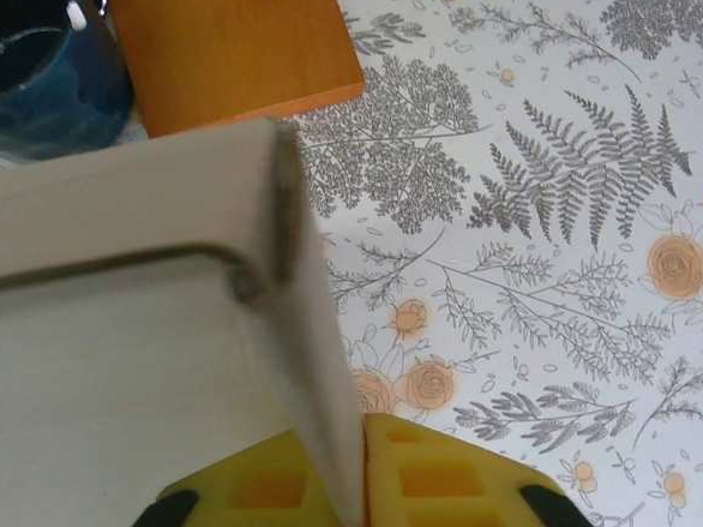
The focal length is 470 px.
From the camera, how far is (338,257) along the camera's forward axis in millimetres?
264

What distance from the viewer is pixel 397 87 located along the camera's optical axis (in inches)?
11.01

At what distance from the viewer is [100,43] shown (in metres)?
0.201

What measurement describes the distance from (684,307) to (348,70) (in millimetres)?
251

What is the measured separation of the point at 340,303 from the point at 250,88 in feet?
0.413

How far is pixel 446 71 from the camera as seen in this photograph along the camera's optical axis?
0.935 feet

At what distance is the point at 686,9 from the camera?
31.4 cm

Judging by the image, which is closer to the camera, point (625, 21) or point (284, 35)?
point (284, 35)

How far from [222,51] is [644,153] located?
0.266m

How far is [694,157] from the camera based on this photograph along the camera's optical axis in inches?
11.90

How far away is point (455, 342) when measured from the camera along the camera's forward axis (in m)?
0.267

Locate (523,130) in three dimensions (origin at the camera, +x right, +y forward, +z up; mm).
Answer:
(107, 288, 82)

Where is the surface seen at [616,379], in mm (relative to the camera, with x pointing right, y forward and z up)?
(158, 278, -69)

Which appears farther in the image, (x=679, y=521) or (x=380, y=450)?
(x=679, y=521)

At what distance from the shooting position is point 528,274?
0.911 ft

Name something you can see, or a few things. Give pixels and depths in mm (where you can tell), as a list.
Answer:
- base panel (96, 390)
- orange board (228, 36): 250 mm
- back wall (108, 210)
- dark blue cup (36, 72): 170 mm

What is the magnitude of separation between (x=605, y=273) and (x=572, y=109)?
4.13 inches

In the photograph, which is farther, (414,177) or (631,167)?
(631,167)
